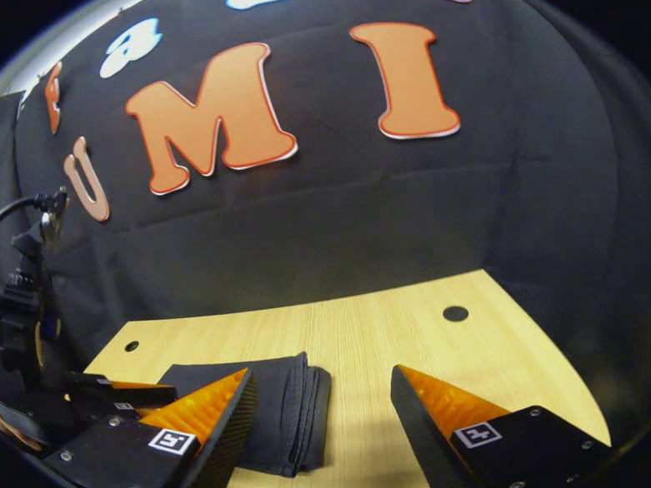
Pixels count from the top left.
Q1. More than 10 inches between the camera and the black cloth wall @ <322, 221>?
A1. yes

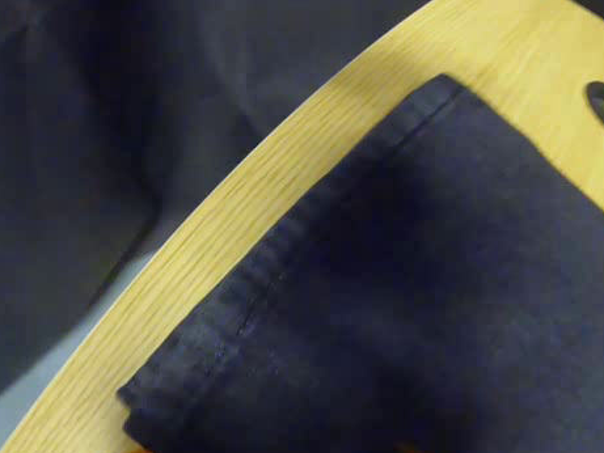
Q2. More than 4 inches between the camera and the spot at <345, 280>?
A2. yes

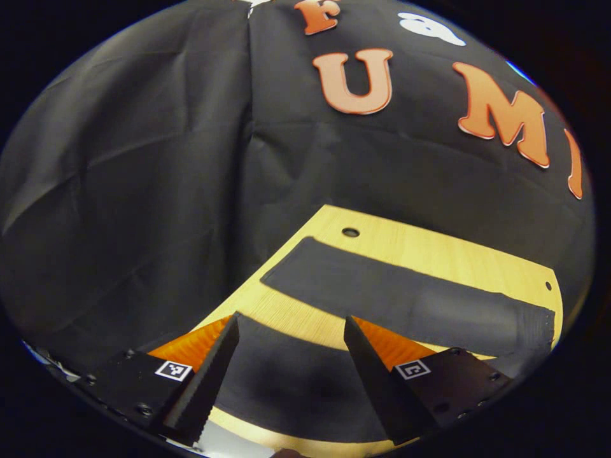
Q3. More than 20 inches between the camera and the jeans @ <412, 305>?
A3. no

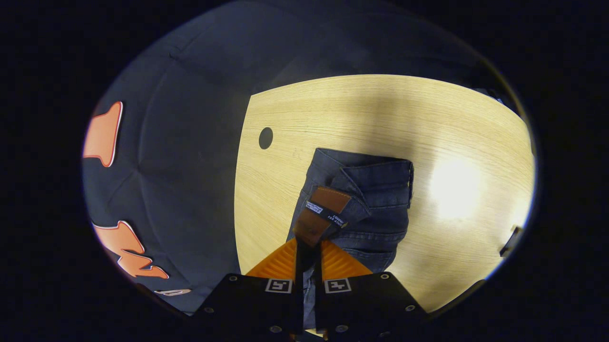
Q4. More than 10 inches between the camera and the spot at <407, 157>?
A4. no

